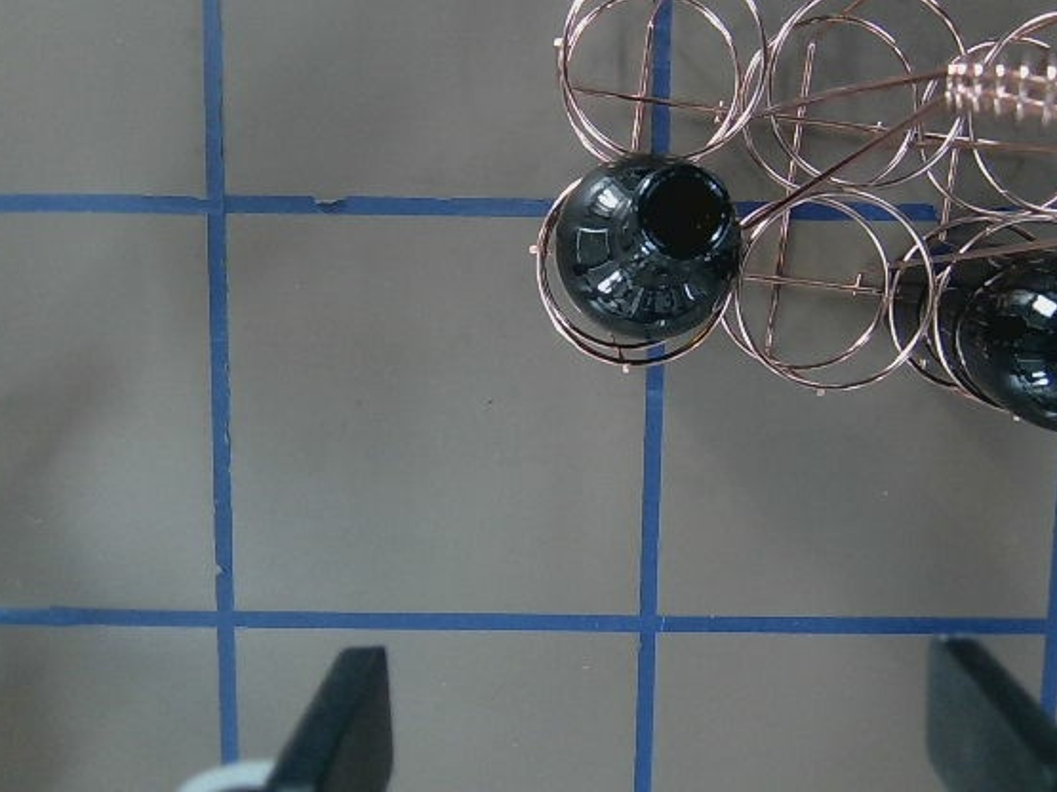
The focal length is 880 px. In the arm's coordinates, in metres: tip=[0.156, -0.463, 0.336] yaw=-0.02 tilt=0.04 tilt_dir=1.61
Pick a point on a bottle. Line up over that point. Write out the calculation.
Bottle: pixel (648, 240)
Where the gripper would land: (611, 406)
Error right in the picture: about 0.004 m
Error up in the picture: about 0.080 m
Picture right, in the arm's axes = (cos(yaw), sin(yaw)) = (cos(-0.02), sin(-0.02)) = (1.000, -0.020)
Picture up, in the arm's axes = (-sin(yaw), cos(yaw)) = (0.020, 1.000)
Move = error right * picture right + error up * picture up = 0.004 * (1.000, -0.020) + 0.080 * (0.020, 1.000) = (0.006, 0.080) m
Goal = tip + move = (0.156, -0.463) + (0.006, 0.080) = (0.162, -0.383) m
Distance to move = sqrt(0.006^2 + 0.080^2) = 0.080 m
Already lined up (within 0.02 m)? 0.080 >= 0.02, so no
